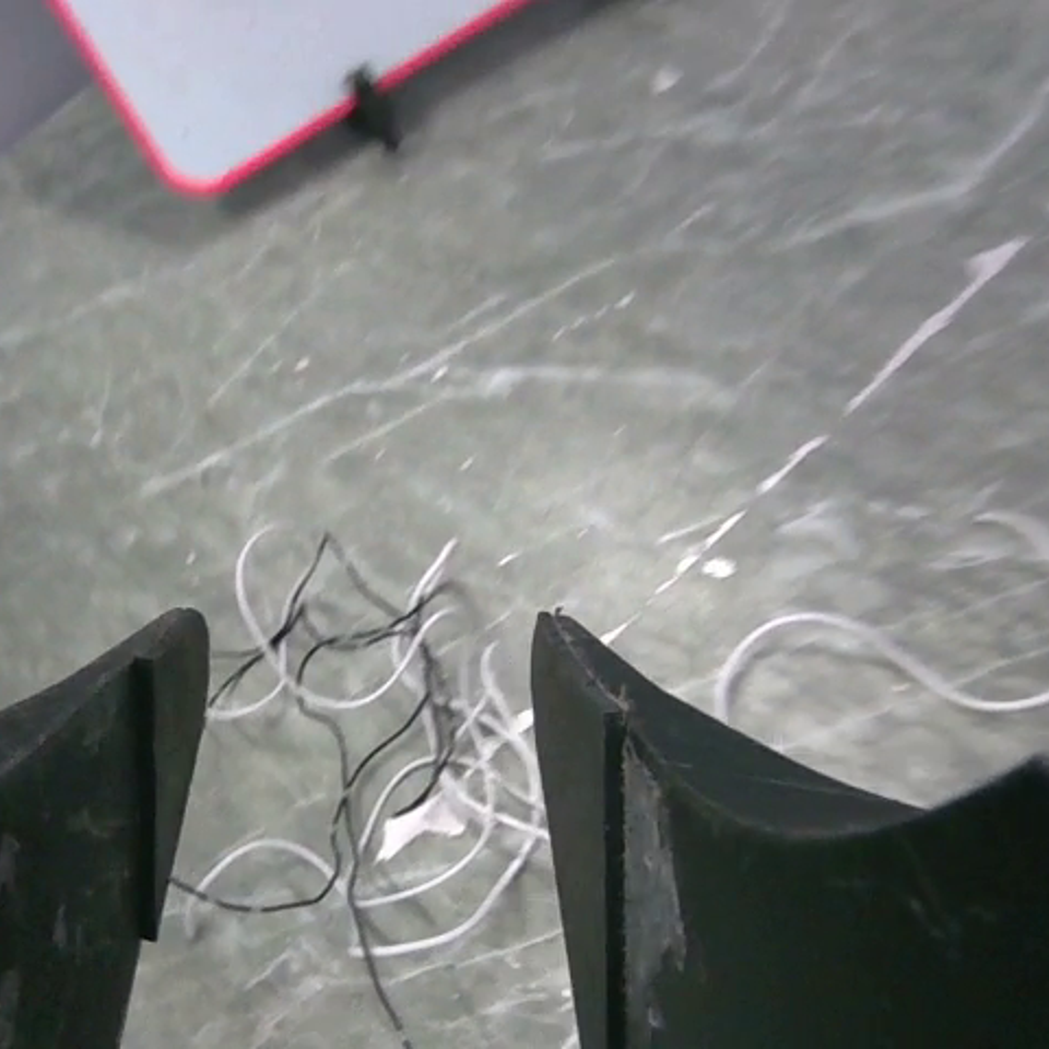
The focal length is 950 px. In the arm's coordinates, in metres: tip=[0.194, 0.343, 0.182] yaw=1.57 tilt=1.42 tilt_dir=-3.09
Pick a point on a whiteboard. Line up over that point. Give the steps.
Whiteboard: at (221, 75)
Spot straight below the gripper: (554, 863)
Error right in the image ≈ -0.124 m
Error up in the image ≈ 0.361 m
Image right, in the arm's axes = (cos(yaw), sin(yaw)) = (cos(1.57), sin(1.57)) = (0.001, 1.000)
Image up, in the arm's axes = (-sin(yaw), cos(yaw)) = (-1.000, 0.001)
Move = error right × image right + error up × image up = -0.124 × (0.001, 1.000) + 0.361 × (-1.000, 0.001) = (-0.361, -0.124) m
Goal = tip + move = (0.194, 0.343) + (-0.361, -0.124) = (-0.167, 0.219) m
Distance to move = √((-0.361)² + (-0.124)²) = 0.382 m
Lined up before the move (within 0.02 m)? 0.382 ≥ 0.02, so no
